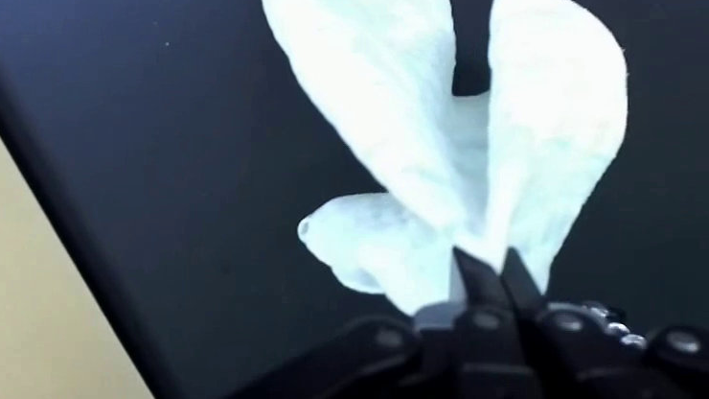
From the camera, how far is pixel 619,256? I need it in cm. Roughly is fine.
about 48 centimeters
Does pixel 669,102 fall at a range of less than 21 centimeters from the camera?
nope
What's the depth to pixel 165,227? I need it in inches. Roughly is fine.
about 18 inches
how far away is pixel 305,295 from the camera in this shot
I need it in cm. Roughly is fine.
about 48 centimeters
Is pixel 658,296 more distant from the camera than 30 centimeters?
yep
